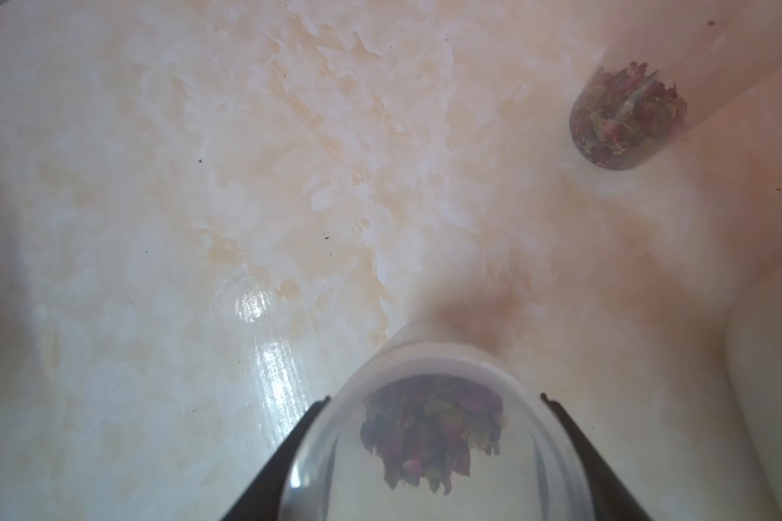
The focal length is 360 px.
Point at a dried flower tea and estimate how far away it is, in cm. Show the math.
Pixel: (628, 115)
Opposite edges: (591, 78), (656, 150)
Span in pixels = √((656 − 591)² + (150 − 78)²) = 97 px
Physical span ≈ 4.8 cm
Distance from the camera = focal length × physical span / span in pixels = 360 × 4.8 / 97 = 17.8 cm
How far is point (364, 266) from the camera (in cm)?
21.6
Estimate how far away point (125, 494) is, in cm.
20.0
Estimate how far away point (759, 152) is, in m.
0.215
